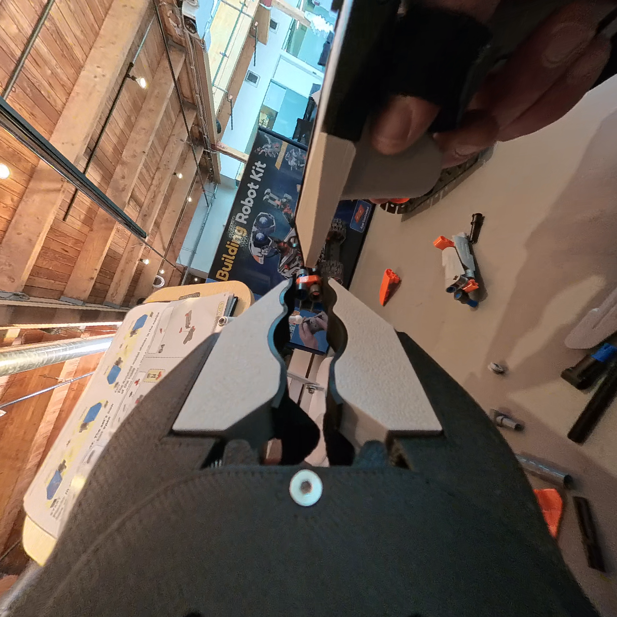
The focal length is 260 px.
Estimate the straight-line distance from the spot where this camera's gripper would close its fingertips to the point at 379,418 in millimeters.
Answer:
98

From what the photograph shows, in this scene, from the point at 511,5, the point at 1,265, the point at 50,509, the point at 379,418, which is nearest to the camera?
the point at 379,418

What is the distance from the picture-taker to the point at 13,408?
11.607 feet

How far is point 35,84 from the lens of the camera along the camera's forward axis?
2.529 m

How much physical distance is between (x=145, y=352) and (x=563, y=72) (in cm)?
44.2

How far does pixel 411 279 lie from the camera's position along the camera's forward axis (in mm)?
284

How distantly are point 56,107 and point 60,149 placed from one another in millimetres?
428

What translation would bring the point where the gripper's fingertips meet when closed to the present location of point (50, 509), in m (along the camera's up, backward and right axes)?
(-0.238, -0.135, -0.285)

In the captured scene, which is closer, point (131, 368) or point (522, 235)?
point (522, 235)

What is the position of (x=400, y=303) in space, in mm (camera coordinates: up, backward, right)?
(6, -289, 103)

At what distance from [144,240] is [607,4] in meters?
5.687

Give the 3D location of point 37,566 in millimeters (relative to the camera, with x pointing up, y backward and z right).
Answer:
(-4079, -4090, -4288)

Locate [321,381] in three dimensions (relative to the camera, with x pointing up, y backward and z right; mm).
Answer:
(-120, -424, 21)

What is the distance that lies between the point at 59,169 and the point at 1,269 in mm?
1225

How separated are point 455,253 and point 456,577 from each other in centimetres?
21.1

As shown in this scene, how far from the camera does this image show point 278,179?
42.1 centimetres

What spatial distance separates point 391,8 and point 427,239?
0.758 feet

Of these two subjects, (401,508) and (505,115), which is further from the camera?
(505,115)

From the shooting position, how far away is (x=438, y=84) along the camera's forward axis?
0.279ft

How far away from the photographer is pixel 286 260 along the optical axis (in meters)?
0.426

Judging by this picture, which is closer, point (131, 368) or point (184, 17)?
point (131, 368)

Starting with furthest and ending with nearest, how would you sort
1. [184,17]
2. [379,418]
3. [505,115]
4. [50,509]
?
[184,17] → [50,509] → [505,115] → [379,418]

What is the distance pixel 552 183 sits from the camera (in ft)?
0.556

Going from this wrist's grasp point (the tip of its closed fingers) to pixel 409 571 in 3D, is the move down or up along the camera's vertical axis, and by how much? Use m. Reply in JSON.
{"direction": "down", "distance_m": 0.056}

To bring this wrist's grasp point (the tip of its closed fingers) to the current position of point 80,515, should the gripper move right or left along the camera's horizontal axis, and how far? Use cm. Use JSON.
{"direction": "left", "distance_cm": 4.3}

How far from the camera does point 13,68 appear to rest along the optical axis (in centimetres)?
229.9

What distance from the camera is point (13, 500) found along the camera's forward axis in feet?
12.077
